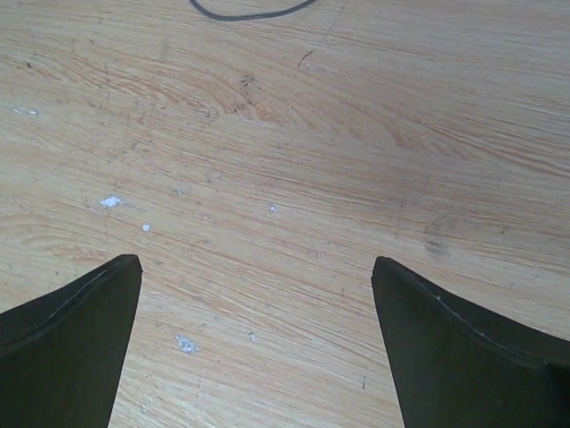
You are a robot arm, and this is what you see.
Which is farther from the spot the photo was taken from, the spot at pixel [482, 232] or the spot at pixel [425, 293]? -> the spot at pixel [482, 232]
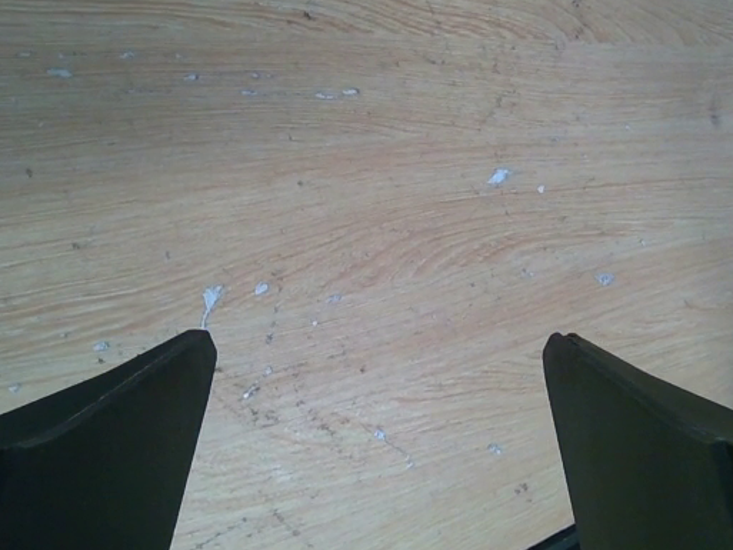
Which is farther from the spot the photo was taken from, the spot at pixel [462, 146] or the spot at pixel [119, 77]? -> the spot at pixel [462, 146]
